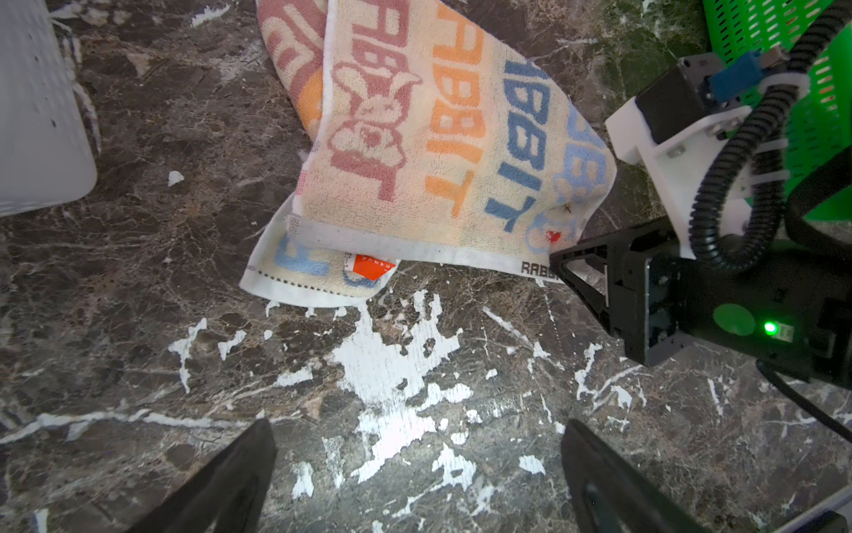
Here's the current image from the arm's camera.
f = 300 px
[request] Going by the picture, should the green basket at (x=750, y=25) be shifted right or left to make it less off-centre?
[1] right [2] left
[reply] 2
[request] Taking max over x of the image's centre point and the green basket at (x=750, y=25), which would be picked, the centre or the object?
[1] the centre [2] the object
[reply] 2
